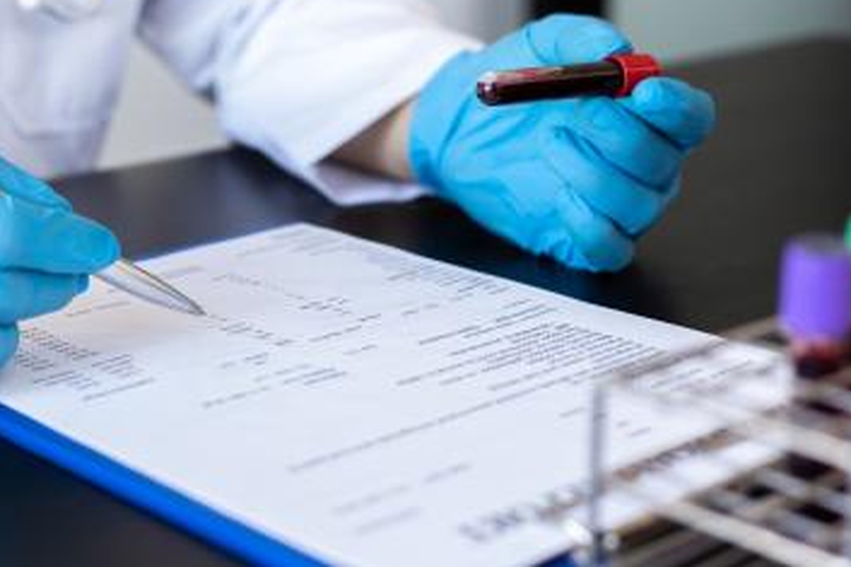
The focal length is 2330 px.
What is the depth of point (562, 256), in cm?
96.4
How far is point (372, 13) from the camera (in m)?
1.184
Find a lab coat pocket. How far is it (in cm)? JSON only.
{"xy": [54, 71], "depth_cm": 120.6}
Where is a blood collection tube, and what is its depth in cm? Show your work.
Pixel: (816, 322)
Opposite edges: (808, 478), (820, 235)
Apparent span = sqrt((820 - 808)^2 + (478 - 235)^2) = 243 px
Actual span: about 6.7 cm
Distance from the camera = focal length * actual span / apparent span = 2330 * 6.7 / 243 = 64.2 cm
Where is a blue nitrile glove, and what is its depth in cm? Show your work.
Pixel: (558, 148)
Opposite edges: (411, 126), (681, 165)
Apparent span = sqrt((681 - 411)^2 + (165 - 126)^2) = 273 px
Actual span: about 11.4 cm
Distance from the camera = focal length * actual span / apparent span = 2330 * 11.4 / 273 = 97.3 cm
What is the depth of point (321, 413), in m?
0.784
